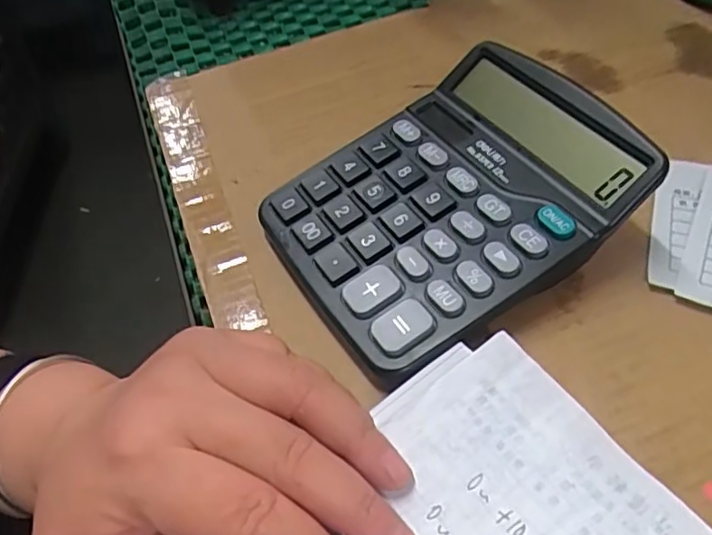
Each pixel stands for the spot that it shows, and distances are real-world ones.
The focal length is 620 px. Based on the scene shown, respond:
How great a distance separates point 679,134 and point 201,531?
0.951 ft

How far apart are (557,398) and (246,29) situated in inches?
12.81

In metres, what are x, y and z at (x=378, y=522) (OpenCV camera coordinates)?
(0.007, 0.077, 0.185)

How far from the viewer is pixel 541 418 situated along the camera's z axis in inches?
8.29

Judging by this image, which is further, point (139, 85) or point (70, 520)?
point (139, 85)

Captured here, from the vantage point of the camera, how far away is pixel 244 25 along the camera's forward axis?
1.370ft

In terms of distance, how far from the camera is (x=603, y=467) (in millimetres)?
199

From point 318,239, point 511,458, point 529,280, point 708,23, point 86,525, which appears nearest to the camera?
point 86,525

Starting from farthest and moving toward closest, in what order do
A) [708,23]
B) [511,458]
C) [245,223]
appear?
[708,23] → [245,223] → [511,458]

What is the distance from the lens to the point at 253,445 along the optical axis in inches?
7.22

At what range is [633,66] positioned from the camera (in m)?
0.35

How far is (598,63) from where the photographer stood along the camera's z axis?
0.36 meters

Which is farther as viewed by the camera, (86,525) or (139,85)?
(139,85)

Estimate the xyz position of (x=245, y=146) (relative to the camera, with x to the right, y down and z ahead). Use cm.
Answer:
(-6.0, -6.6, 33.6)

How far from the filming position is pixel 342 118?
1.135 feet

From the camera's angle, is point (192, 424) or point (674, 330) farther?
point (674, 330)

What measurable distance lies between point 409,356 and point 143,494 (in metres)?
0.10

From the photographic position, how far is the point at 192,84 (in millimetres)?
375

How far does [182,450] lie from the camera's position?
181 millimetres

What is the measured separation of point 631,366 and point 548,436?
0.05 m

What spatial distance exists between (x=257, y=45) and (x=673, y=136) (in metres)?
0.27

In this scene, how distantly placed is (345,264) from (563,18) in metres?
0.25

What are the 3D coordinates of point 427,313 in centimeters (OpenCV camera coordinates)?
(2.8, 1.8, 23.7)
